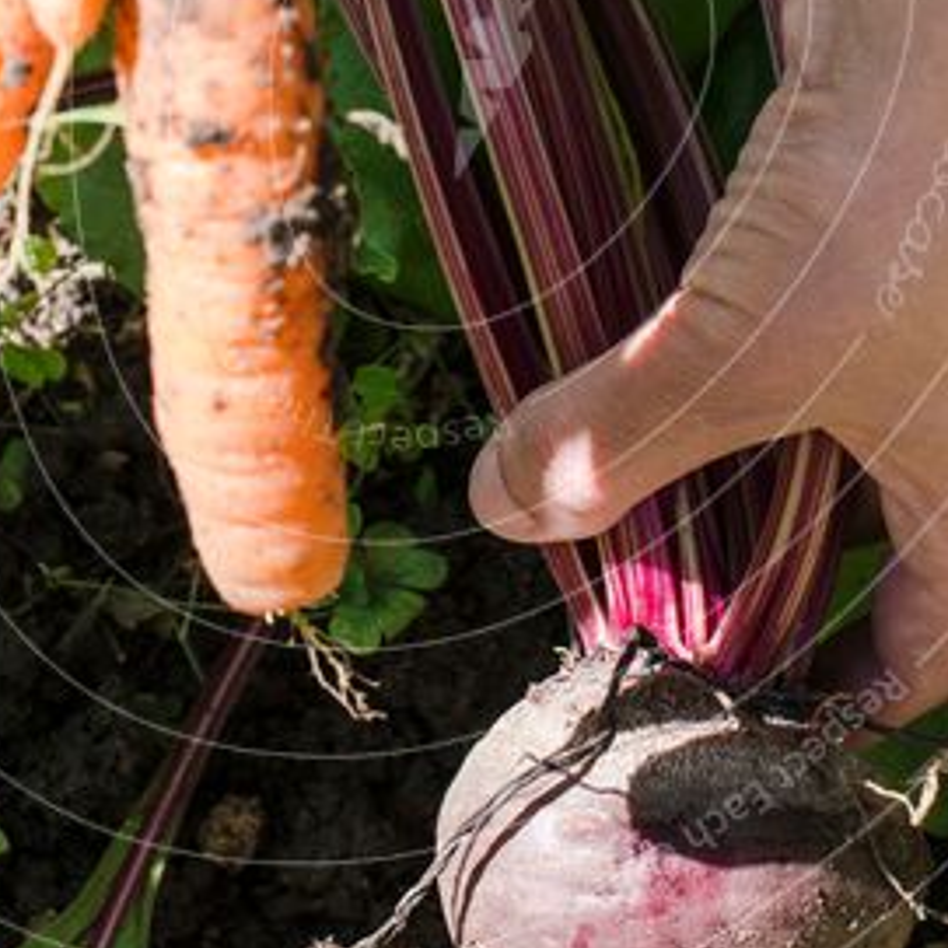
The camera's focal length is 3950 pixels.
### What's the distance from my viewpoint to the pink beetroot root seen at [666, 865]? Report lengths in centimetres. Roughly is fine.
~58 centimetres.

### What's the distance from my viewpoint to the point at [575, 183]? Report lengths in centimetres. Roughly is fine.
~62 centimetres.

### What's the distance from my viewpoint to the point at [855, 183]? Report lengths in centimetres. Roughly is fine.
~56 centimetres.

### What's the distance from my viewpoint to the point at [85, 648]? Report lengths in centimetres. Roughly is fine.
~66 centimetres.

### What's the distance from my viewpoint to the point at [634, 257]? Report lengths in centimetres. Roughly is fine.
~62 centimetres.

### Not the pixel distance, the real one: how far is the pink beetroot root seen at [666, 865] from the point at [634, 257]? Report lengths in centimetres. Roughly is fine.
~10 centimetres.

